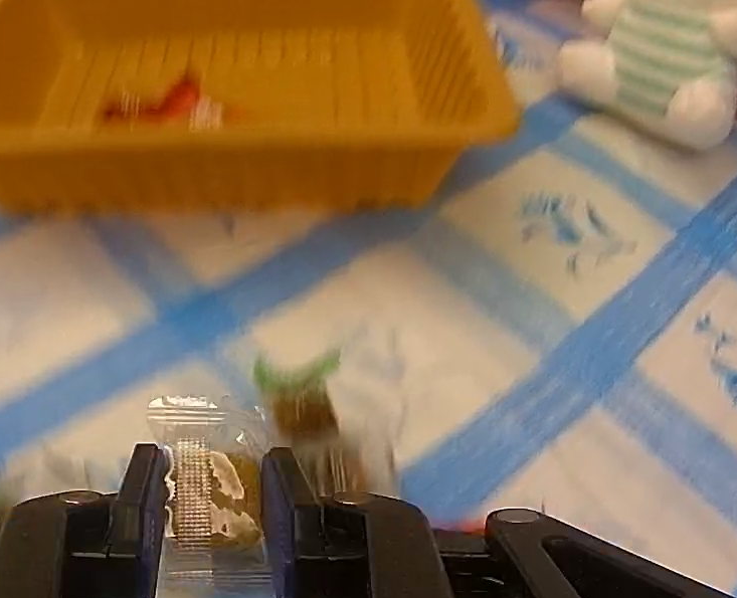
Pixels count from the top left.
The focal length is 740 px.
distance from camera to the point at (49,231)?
33.7 centimetres

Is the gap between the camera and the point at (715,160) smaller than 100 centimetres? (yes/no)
Yes

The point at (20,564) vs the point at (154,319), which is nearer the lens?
The point at (20,564)

